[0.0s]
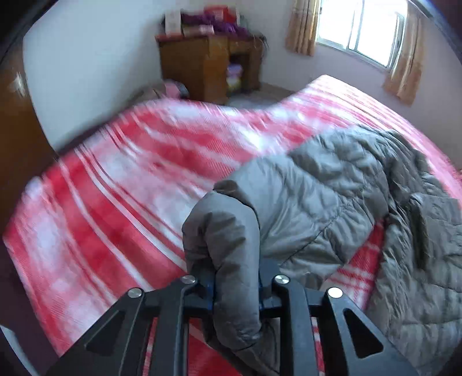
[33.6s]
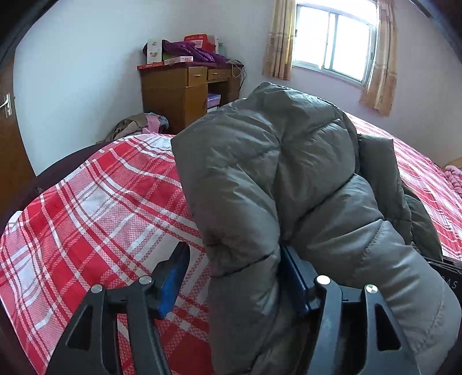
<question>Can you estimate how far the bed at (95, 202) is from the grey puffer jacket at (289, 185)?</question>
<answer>About 0.233 metres</answer>
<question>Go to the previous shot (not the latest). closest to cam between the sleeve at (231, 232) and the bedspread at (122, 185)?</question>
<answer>The sleeve</answer>
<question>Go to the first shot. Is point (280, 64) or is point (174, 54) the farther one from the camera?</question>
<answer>Point (280, 64)</answer>
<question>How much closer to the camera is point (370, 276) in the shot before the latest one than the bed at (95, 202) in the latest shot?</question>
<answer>0.042 metres</answer>
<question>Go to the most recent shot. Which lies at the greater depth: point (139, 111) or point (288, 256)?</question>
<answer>Point (139, 111)</answer>
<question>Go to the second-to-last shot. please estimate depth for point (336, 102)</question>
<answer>About 0.501 metres</answer>
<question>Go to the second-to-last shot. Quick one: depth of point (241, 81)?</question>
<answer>About 1.741 metres</answer>
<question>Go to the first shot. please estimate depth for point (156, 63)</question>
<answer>About 1.186 metres</answer>
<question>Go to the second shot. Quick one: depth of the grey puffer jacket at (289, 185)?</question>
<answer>About 0.111 metres</answer>
